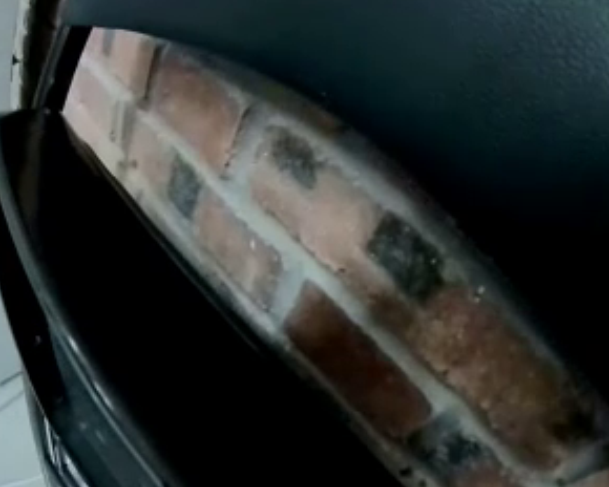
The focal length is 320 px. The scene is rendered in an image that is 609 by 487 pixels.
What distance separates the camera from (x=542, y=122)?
0.116m

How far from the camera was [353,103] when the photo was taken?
0.520ft

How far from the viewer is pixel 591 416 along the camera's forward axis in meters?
0.086

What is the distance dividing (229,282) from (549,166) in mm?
198

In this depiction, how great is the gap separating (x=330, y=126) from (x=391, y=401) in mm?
146

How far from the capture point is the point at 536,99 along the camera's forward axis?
3.93 inches

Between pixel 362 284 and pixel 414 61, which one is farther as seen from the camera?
pixel 362 284

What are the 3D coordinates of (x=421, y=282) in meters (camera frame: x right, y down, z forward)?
(0.051, 0.016, 0.134)

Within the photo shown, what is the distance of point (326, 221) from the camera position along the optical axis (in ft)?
0.531

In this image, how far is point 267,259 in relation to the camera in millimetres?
195

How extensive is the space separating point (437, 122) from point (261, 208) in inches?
4.07

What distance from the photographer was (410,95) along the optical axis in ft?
0.471

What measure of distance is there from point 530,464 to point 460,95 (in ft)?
0.598

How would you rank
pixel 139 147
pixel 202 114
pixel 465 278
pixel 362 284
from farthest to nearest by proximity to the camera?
pixel 139 147, pixel 202 114, pixel 362 284, pixel 465 278

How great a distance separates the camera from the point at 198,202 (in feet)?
0.754

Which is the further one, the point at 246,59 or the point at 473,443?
the point at 246,59

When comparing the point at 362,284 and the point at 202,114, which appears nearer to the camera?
the point at 362,284

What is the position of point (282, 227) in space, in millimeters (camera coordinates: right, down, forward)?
(-12, -9, 182)

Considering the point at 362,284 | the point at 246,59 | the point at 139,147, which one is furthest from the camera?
the point at 139,147

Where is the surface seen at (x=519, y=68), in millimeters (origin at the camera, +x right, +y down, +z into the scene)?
(73, -70, 100)

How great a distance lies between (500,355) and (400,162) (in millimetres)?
99

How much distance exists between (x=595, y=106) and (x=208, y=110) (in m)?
0.198

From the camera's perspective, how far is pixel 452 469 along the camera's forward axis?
0.133 m
